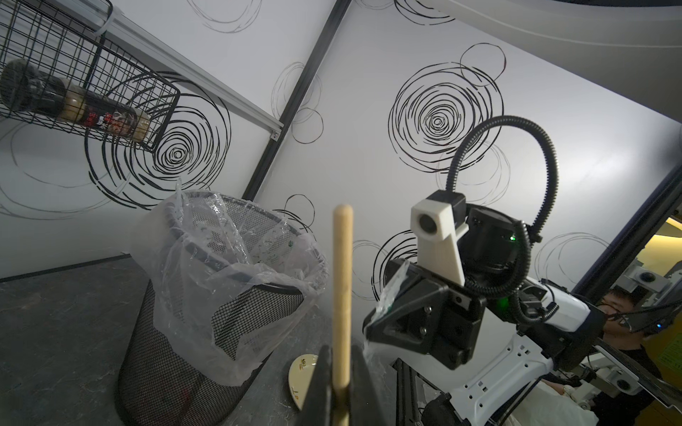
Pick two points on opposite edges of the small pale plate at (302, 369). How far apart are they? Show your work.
Actual span ≈ 9.6 cm
Opposite edges: (292, 397), (306, 354)
Span in the image = √((306 − 292)² + (397 − 354)²) = 45 px
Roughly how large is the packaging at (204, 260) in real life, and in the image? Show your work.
Actual span ≈ 22.0 cm
Opposite edges: (149, 212), (288, 333)
Span in the image = √((288 − 149)² + (333 − 212)²) = 184 px
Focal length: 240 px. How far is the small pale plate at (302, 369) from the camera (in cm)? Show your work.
Depth = focal length × actual span ÷ span in the image = 240 × 9.6 ÷ 45 = 51.2 cm
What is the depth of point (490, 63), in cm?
69.0
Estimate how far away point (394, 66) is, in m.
0.753
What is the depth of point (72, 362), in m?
0.336
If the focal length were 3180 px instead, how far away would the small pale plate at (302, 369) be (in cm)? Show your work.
Depth = focal length × actual span ÷ span in the image = 3180 × 9.6 ÷ 45 = 678.4 cm
